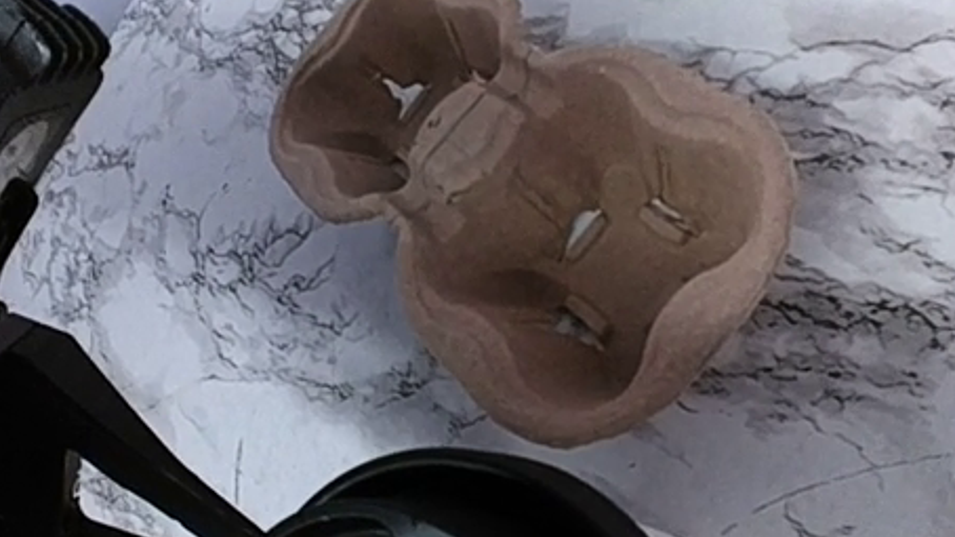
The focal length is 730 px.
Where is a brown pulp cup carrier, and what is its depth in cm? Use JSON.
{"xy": [587, 203], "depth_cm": 23.6}
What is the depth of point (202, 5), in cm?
44.6
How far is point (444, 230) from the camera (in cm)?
22.1
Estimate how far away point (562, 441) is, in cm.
17.4
